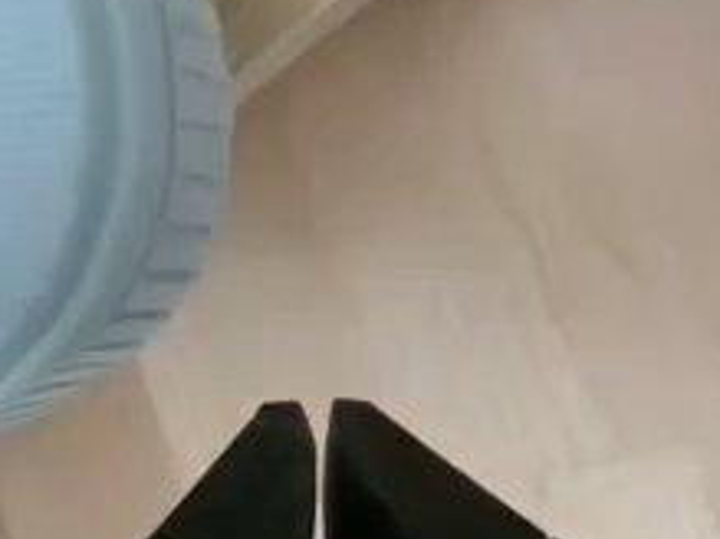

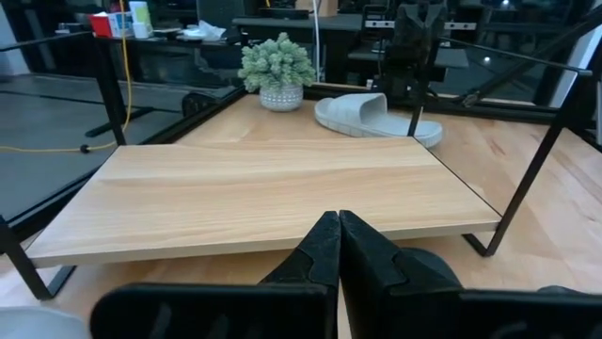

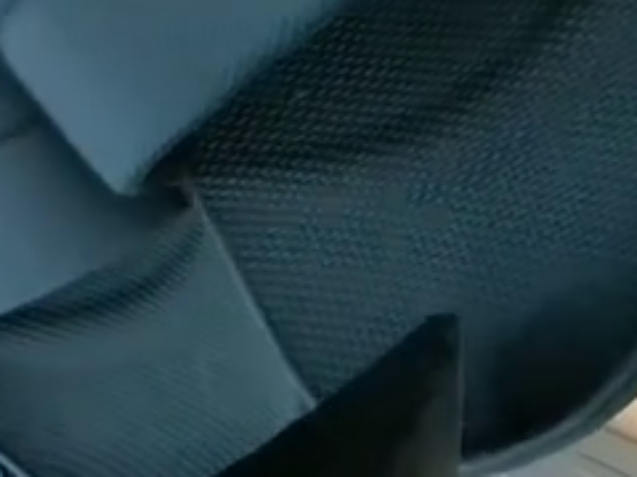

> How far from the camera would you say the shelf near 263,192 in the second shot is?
31.7 cm.
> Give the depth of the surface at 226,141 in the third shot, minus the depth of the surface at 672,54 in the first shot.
-3.3 cm.
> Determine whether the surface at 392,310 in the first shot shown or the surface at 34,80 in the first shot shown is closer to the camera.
The surface at 34,80 in the first shot shown.
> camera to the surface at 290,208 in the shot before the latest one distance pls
29.3 cm.
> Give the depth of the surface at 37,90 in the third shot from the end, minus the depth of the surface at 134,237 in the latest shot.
-2.9 cm.
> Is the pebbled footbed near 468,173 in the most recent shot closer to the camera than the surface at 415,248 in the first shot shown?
Yes.
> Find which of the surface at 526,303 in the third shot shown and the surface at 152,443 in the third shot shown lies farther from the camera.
The surface at 152,443 in the third shot shown.
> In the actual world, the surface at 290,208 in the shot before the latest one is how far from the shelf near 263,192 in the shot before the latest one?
3.9 cm.
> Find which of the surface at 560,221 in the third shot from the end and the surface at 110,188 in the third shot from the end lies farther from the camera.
The surface at 560,221 in the third shot from the end.
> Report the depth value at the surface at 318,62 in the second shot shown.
103.6 cm.
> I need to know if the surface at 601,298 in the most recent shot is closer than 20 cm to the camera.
Yes.
